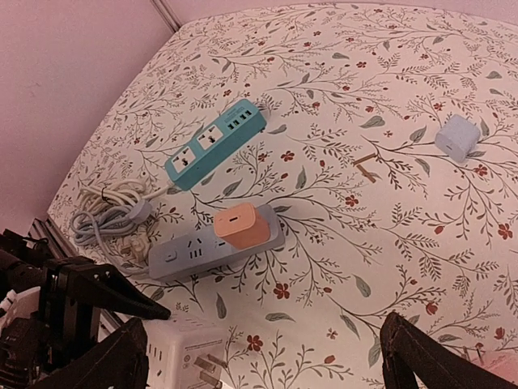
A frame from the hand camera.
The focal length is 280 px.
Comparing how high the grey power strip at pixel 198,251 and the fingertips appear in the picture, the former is higher.
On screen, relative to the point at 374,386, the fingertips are higher.
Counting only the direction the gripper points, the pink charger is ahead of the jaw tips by 15.3 cm.
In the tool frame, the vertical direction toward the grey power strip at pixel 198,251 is down.
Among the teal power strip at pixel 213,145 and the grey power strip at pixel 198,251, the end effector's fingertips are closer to the grey power strip.
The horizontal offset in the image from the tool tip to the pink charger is 1.9 cm to the left.
